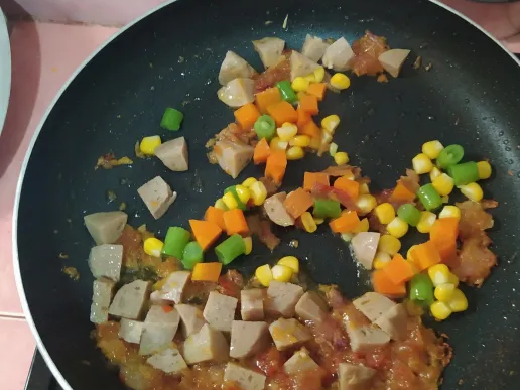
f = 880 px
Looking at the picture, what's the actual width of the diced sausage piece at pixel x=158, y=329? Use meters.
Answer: About 0.016 m across.
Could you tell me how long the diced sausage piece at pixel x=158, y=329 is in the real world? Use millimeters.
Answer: 26 mm or so.
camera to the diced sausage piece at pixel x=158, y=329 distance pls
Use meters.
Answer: It's about 0.424 m away.
